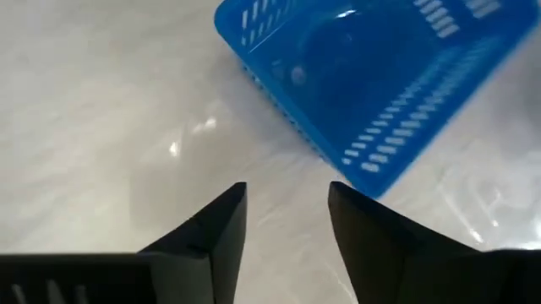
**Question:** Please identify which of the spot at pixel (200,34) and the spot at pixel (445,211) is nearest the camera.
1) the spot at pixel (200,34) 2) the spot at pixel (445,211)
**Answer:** 1

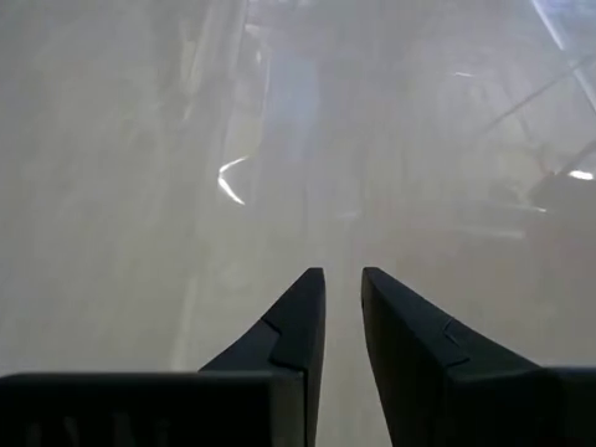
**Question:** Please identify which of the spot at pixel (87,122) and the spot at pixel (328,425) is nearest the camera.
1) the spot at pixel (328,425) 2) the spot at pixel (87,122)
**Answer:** 1

